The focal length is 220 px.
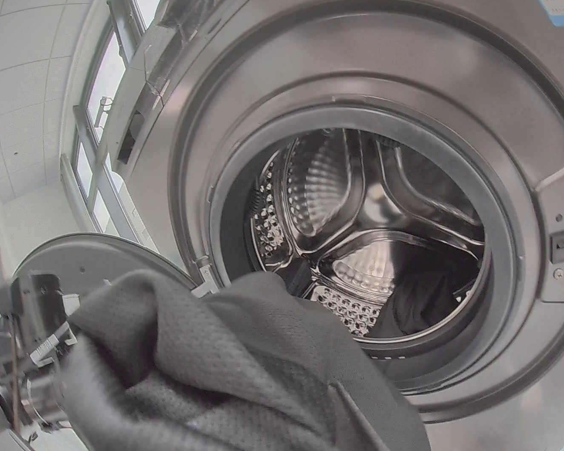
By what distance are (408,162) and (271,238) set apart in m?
0.346

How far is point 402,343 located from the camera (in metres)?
0.243

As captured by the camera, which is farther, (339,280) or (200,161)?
(339,280)

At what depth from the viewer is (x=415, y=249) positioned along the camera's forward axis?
1.332ft

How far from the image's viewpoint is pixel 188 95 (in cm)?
20.1

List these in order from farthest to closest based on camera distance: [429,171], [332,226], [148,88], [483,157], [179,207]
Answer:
[332,226], [429,171], [179,207], [148,88], [483,157]

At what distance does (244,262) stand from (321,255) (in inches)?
10.98

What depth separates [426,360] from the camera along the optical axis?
0.183 m

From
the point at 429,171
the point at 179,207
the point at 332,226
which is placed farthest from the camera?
the point at 332,226

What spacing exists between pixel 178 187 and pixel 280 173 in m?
0.303

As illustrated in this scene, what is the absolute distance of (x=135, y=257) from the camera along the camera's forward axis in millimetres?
274

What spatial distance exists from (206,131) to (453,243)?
0.456 metres

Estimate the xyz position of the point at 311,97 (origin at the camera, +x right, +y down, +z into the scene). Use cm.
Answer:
(1.9, -9.3, 14.9)

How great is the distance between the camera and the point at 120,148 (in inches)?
11.81

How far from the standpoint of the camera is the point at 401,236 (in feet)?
1.339

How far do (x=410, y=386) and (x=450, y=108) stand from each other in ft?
0.817

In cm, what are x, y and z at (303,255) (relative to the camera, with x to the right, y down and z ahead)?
(5.7, 7.6, 57.1)

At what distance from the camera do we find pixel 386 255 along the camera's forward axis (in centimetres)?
45.3

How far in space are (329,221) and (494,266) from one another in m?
0.395

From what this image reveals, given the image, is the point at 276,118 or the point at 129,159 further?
the point at 129,159

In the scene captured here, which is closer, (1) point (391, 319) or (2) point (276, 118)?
(2) point (276, 118)

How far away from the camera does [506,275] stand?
4.10 inches

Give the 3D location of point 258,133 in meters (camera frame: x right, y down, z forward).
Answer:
(-0.020, -0.076, 0.177)
